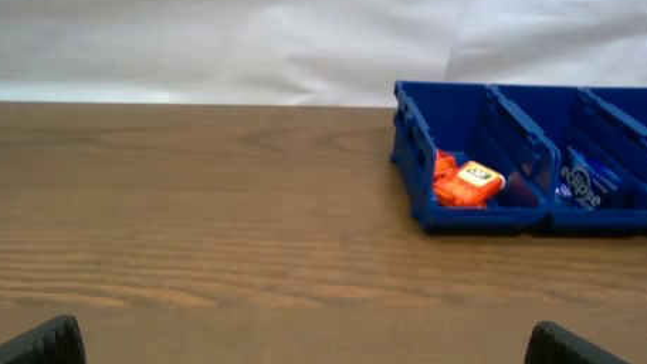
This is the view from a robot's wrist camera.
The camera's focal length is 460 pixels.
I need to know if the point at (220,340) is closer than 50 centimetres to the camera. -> yep
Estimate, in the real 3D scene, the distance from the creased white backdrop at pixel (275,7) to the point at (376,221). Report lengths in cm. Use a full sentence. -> Going straight from the creased white backdrop at pixel (275,7) to the point at (376,221) covers 29.7 centimetres.
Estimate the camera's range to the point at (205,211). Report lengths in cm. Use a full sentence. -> The camera sees the point at (205,211) at a depth of 41.1 centimetres.
